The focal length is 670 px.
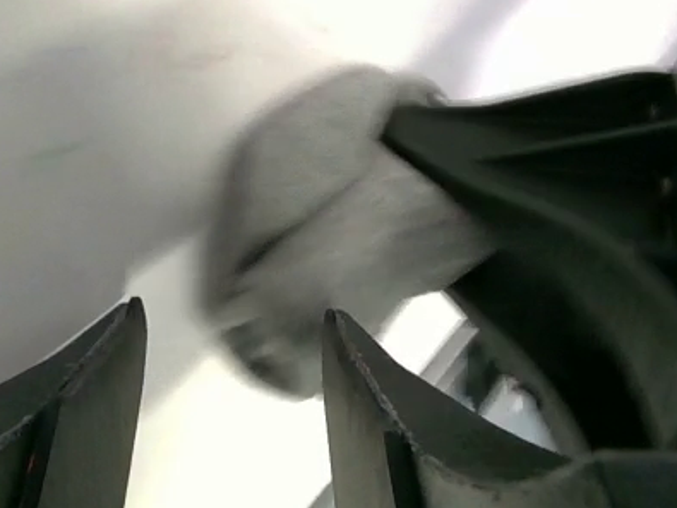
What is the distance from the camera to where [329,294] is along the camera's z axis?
0.164 m

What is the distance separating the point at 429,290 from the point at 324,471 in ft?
0.453

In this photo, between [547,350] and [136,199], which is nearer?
[136,199]

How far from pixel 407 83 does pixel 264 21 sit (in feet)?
0.203

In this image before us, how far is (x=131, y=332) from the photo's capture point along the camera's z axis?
5.06 inches

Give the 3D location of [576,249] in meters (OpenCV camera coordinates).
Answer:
(0.052, -0.001, 0.154)

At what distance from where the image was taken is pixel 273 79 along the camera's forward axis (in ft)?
0.559

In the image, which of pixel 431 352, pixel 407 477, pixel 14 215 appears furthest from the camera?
pixel 431 352

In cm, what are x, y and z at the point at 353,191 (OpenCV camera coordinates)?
(0.4, -1.6, 17.3)

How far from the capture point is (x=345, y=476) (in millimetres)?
108

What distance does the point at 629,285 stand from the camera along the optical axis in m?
0.140

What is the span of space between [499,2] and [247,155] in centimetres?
14.2

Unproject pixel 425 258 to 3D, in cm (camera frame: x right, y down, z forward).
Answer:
(2.3, 0.1, 18.1)

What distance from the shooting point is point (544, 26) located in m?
0.306

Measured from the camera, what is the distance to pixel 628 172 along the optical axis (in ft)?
0.577

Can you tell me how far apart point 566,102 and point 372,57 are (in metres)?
0.056

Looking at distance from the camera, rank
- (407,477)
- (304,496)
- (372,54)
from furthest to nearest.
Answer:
(304,496), (372,54), (407,477)

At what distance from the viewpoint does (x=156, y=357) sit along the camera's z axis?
0.174 m

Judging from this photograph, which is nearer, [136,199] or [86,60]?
[86,60]

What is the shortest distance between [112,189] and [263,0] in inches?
2.28

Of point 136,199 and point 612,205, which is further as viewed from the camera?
point 612,205

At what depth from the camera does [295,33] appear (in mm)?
171

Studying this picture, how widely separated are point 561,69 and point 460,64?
4.59 inches
